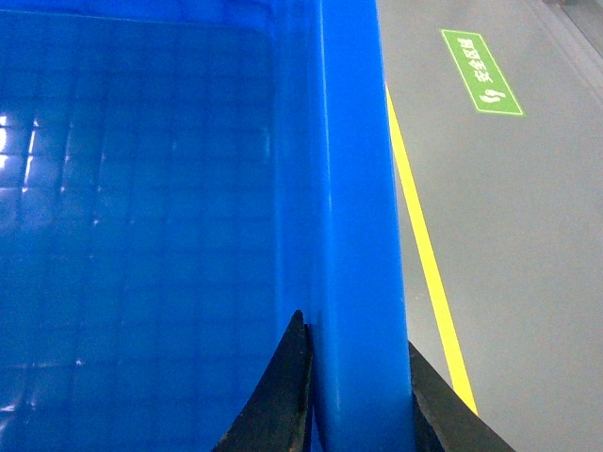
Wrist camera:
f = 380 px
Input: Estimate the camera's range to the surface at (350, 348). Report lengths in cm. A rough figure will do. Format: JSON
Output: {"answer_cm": 7}
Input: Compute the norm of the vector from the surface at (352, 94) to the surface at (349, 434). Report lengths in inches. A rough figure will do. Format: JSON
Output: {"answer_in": 3}
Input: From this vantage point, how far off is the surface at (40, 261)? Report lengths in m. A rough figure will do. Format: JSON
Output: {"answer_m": 0.21}
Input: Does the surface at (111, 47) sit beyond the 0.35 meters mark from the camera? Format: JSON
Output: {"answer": false}
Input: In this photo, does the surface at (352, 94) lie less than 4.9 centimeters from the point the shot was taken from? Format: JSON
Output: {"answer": false}
